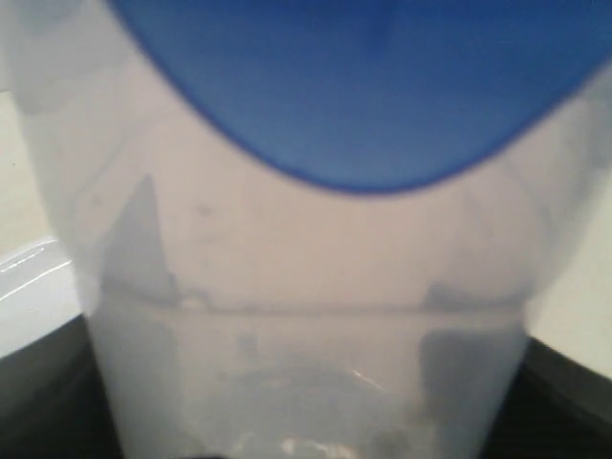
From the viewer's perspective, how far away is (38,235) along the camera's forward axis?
0.276 metres

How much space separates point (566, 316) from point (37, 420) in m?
0.244

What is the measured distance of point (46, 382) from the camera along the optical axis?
7.8cm

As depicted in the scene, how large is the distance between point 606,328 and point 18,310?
287 mm

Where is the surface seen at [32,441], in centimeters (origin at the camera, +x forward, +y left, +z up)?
(7.4, 4.2, -3.6)

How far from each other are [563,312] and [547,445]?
18.7 cm

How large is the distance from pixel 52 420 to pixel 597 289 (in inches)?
10.81

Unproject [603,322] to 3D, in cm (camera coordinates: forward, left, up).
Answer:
(24.0, -15.1, -5.8)

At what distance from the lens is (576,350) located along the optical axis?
224mm

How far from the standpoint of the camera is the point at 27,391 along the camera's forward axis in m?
0.074

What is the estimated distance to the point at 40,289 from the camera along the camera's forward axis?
24.0 centimetres

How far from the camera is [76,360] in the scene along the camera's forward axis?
0.086 meters

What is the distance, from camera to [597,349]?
0.226 m

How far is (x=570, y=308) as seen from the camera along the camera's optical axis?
0.815 feet

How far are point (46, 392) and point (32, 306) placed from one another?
179mm

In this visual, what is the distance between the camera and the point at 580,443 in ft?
0.249

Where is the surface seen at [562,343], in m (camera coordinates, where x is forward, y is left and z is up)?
(0.227, -0.123, -0.065)
